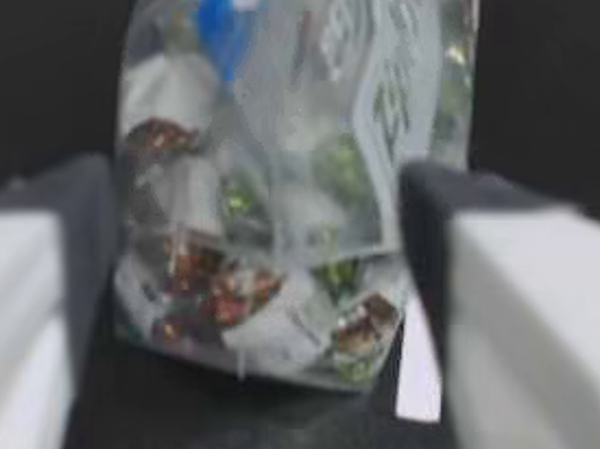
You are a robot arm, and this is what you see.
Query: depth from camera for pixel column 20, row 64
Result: About 334 mm.
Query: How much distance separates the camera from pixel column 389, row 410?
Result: About 298 mm.
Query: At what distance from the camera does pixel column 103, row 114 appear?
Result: About 328 mm.
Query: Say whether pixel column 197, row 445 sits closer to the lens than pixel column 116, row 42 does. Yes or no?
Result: Yes.
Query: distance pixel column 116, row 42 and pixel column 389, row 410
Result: About 113 mm.
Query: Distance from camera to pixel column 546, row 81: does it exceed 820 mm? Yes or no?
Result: No.
